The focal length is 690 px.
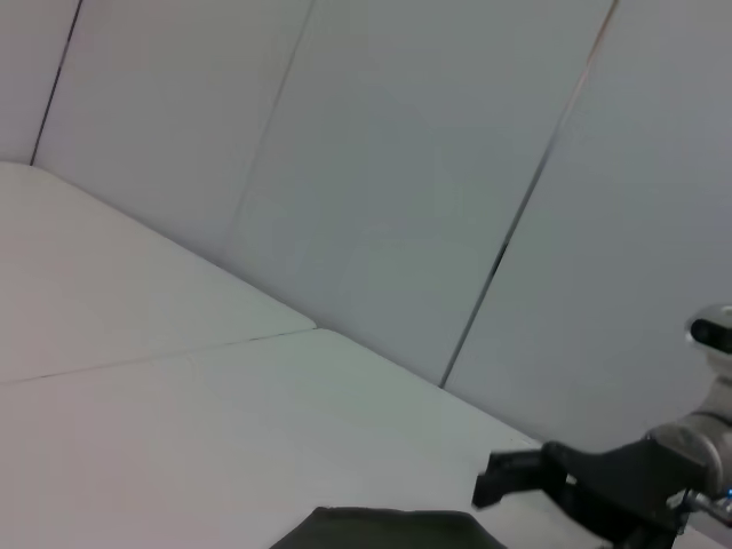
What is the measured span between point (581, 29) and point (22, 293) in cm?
64.1

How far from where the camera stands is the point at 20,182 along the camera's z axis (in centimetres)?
97.0

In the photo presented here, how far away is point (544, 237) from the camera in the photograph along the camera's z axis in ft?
2.66

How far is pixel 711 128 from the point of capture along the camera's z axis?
2.430 ft

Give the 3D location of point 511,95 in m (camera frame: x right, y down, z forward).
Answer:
(0.179, -0.214, 0.815)

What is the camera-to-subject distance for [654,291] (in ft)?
2.52

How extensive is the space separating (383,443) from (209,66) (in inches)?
23.38

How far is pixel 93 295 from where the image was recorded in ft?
2.27

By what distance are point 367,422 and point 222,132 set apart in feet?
1.61

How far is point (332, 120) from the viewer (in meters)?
0.90

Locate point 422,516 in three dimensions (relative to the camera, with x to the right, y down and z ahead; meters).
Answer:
(0.048, 0.175, 0.517)

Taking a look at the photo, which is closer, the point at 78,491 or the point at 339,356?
the point at 78,491

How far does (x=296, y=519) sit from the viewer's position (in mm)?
465

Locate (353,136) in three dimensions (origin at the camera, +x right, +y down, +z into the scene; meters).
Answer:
(-0.005, -0.183, 0.892)

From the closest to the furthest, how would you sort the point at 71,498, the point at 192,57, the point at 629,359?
the point at 71,498 → the point at 629,359 → the point at 192,57

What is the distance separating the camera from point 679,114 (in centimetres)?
75.2

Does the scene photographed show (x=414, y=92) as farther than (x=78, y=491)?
Yes

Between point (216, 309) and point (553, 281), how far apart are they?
1.280ft

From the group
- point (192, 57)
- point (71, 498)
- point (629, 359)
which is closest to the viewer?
point (71, 498)

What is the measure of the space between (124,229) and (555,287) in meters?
0.57

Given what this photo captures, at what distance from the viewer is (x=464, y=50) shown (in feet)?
2.73

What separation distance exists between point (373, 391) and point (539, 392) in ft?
0.69

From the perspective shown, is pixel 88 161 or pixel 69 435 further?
pixel 88 161
